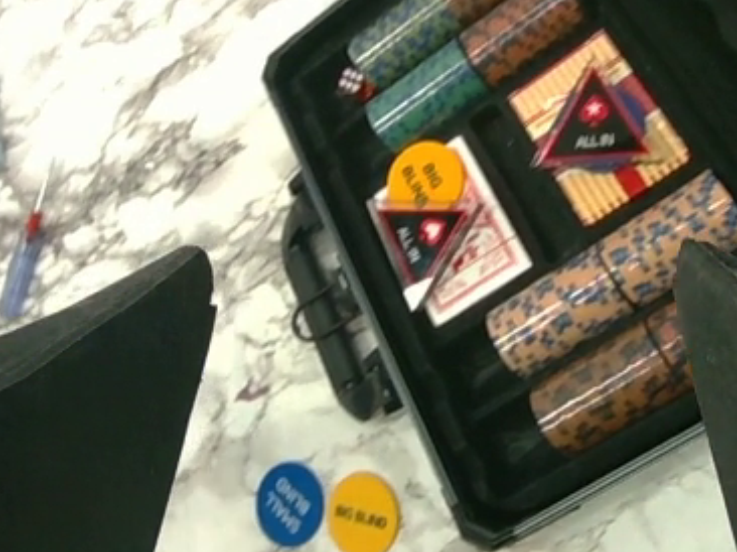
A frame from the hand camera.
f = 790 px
Q1. Where does the yellow disc sit, left or right, with respect to the gripper?
A1. left

Q2. Forward gap along the tool axis between gripper tips and the yellow disc, in centimeters?
A2. 21.3 cm

